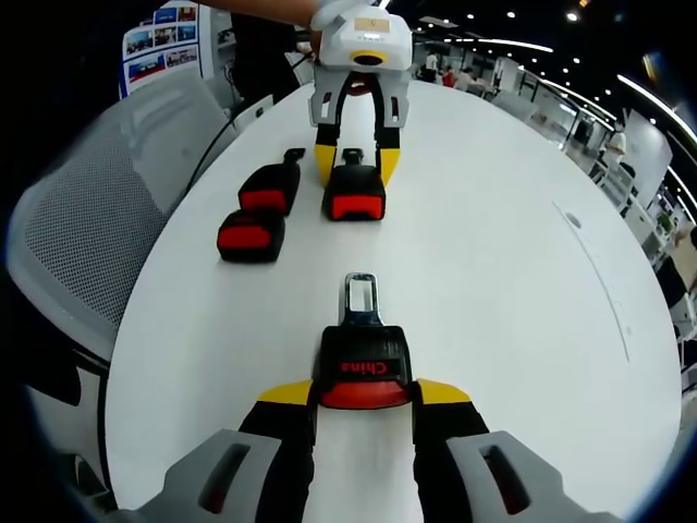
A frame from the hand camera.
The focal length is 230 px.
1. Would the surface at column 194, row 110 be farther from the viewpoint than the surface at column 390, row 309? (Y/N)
Y
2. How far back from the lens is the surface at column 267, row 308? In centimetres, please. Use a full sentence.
The depth of the surface at column 267, row 308 is 16.5 centimeters.
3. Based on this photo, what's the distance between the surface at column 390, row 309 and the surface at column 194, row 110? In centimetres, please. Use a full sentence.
In the real scene, the surface at column 390, row 309 and the surface at column 194, row 110 are separated by 44.6 centimeters, point to point.
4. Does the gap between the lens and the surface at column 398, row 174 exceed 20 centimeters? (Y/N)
Y
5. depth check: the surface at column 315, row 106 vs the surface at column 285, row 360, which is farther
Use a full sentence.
Seen from the camera, of the surface at column 315, row 106 and the surface at column 285, row 360 the further one is the surface at column 315, row 106.
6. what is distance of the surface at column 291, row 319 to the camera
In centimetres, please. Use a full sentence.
Measured from the camera, the surface at column 291, row 319 is 16.1 centimeters away.
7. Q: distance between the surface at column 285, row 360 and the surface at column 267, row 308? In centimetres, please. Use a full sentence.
A straight line from the surface at column 285, row 360 to the surface at column 267, row 308 would be 4.3 centimeters long.
